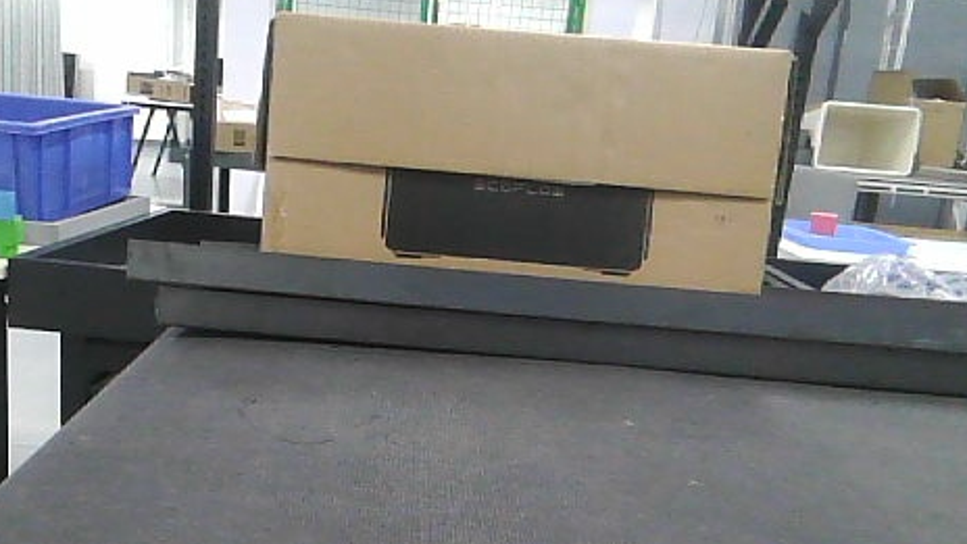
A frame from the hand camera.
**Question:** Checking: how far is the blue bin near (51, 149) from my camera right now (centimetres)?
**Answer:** 156

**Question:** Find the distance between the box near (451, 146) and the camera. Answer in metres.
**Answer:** 0.94

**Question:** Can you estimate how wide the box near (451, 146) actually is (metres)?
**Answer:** 0.22

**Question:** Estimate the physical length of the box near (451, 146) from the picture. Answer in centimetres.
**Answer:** 47

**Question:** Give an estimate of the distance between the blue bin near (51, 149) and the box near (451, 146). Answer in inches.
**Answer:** 33

